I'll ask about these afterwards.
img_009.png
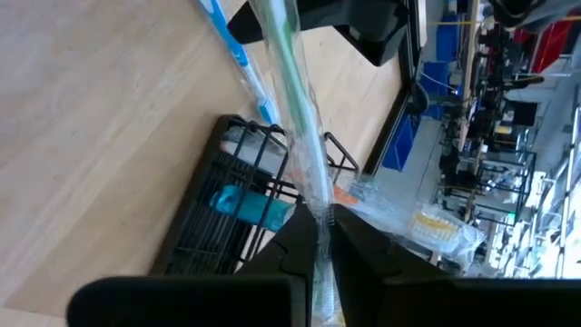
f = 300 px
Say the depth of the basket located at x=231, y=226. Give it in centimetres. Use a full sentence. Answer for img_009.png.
Measured from the camera, the basket located at x=231, y=226 is 26.2 centimeters away.
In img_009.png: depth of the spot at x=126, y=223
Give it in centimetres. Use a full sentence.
The estimated depth of the spot at x=126, y=223 from the camera is 18.8 centimeters.
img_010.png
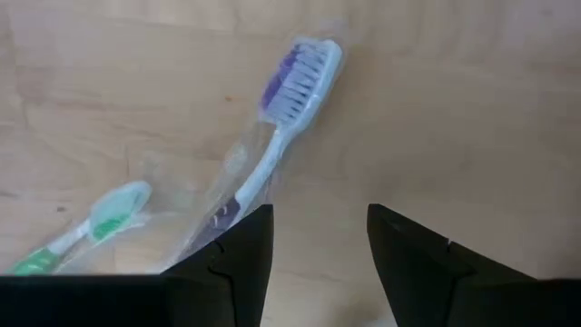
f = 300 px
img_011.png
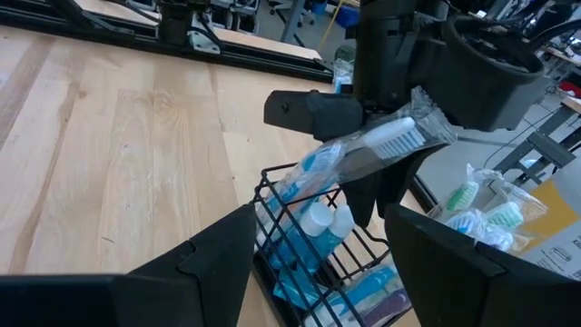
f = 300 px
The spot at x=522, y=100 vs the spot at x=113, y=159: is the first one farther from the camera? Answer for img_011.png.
No.
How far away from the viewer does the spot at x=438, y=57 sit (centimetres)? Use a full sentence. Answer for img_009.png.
The camera is separated from the spot at x=438, y=57 by 348.5 centimeters.
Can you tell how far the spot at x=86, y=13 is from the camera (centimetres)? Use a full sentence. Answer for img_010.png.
The spot at x=86, y=13 has a depth from the camera of 10.6 centimeters.
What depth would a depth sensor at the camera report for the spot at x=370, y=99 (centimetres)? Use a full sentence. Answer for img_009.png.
The depth of the spot at x=370, y=99 is 50.0 centimeters.
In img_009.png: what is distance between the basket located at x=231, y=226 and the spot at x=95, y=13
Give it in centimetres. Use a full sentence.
Between the basket located at x=231, y=226 and the spot at x=95, y=13, the distance is 18.0 centimeters.
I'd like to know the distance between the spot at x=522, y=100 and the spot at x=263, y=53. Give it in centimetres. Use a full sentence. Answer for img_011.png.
The distance from the spot at x=522, y=100 to the spot at x=263, y=53 is 56.3 centimeters.
